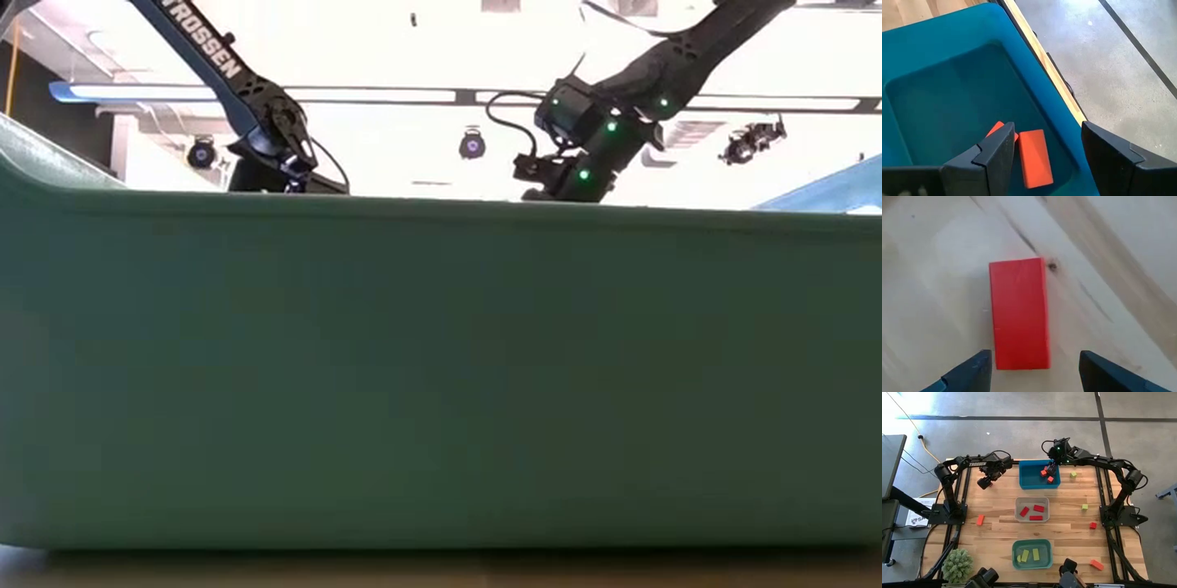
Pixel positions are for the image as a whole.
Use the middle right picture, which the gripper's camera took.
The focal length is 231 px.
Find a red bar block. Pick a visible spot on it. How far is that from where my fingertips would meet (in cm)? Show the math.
Where the fingertips would meet: at (1040, 362), depth ≈ 11.0 cm
Red bar block: at (1019, 313), depth ≈ 12.5 cm
Ahead = object depth - fingertip depth = 12.5 - 11.0 = 1.5 cm
Right of the fingertips ≈ -1.0 cm
Down from the fingertips ≈ -2.4 cm
Straight-line distance = sqrt(ahead^2 + right^2 + down^2) = sqrt(1.5^2 + (-1.0)^2 + (-2.4)^2) = 3.0 cm
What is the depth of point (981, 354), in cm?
10.0
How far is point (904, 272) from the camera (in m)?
0.15
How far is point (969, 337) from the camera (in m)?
0.15
